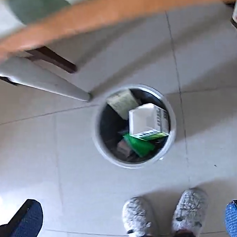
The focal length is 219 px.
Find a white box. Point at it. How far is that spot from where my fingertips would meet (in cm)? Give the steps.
Where the fingertips would meet: pixel (135, 198), depth: about 12.9 cm
White box: pixel (147, 119), depth: about 60.9 cm
Forward = object depth - fingertip depth = 60.9 - 12.9 = 48.0 cm
Right of the fingertips: about 3.6 cm
Down from the fingertips: about -8.9 cm
Straight-line distance = sqrt(forward^2 + right^2 + down^2) = sqrt(48.0^2 + 3.6^2 + (-8.9)^2) = 49.0 cm
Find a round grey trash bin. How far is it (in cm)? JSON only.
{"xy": [99, 146], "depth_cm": 66.7}
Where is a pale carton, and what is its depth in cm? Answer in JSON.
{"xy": [119, 100], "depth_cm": 66.6}
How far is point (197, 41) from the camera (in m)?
0.863
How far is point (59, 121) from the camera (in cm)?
101.5
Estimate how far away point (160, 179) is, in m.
0.893
